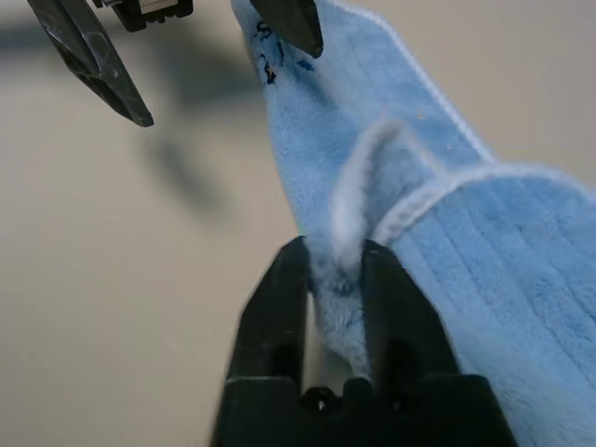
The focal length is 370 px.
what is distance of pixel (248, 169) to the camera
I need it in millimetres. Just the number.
189
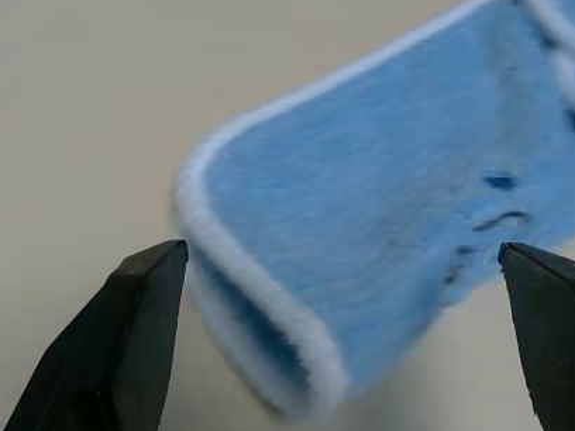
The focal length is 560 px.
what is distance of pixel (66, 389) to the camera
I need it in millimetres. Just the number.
77
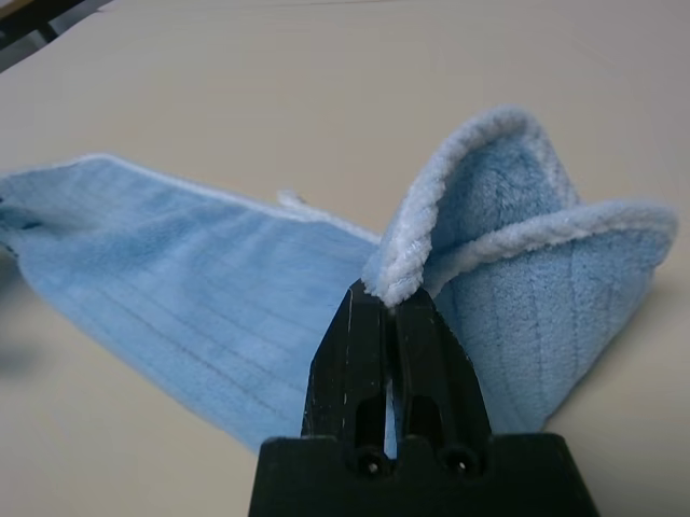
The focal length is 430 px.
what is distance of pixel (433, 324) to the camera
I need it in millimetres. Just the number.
95
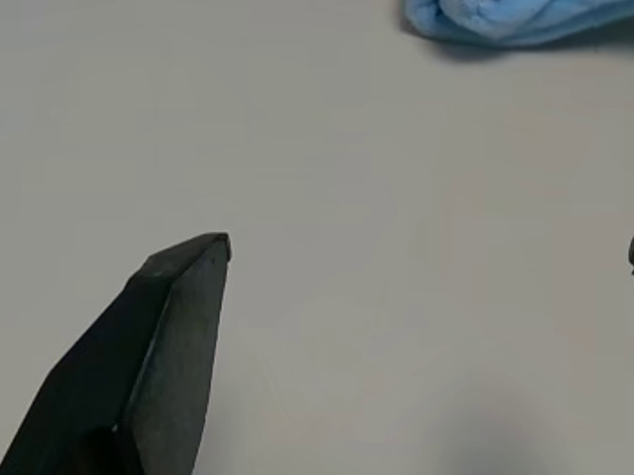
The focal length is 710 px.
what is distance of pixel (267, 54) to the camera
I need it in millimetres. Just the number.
333
